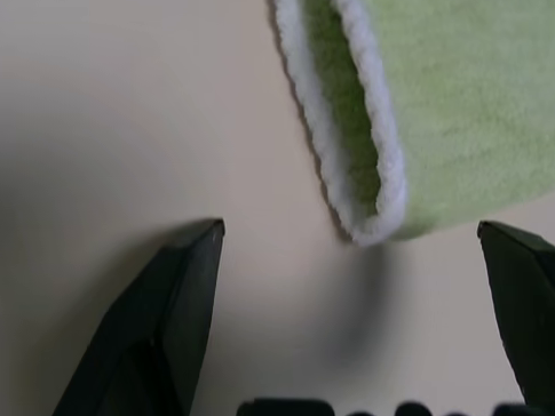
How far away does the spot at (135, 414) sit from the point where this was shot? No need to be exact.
The distance from the camera to the spot at (135, 414) is 0.08 metres.

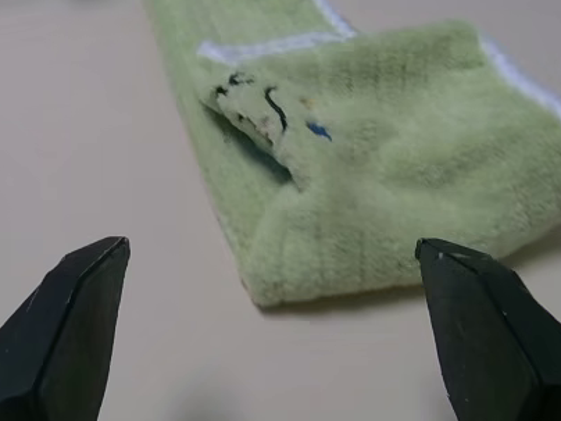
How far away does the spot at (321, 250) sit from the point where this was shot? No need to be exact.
The distance from the camera to the spot at (321, 250) is 0.19 metres.

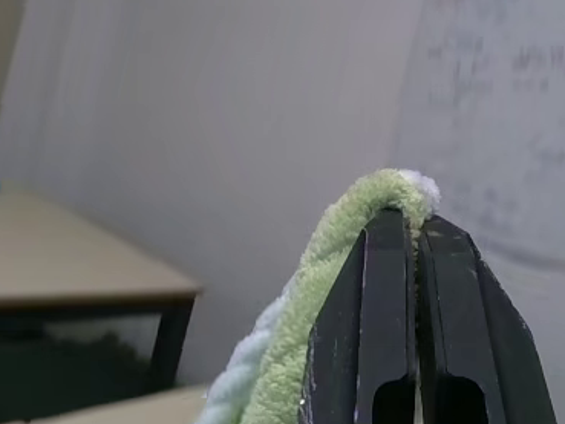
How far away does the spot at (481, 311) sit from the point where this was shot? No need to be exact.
The distance from the camera to the spot at (481, 311) is 0.09 metres.

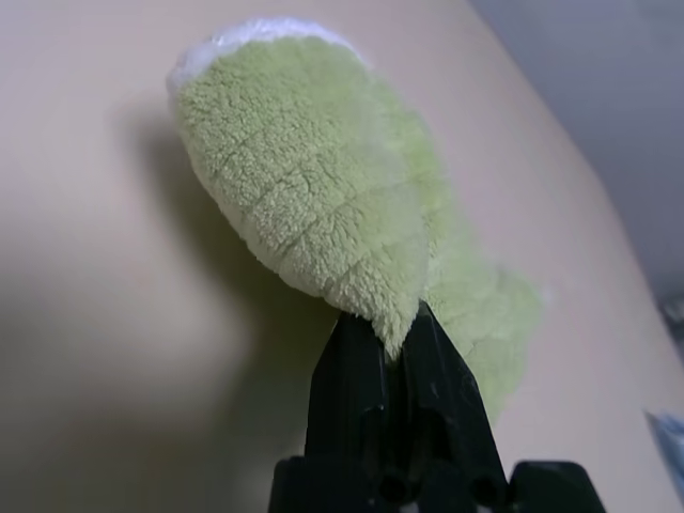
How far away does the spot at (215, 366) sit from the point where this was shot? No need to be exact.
The distance from the camera to the spot at (215, 366) is 0.13 metres.

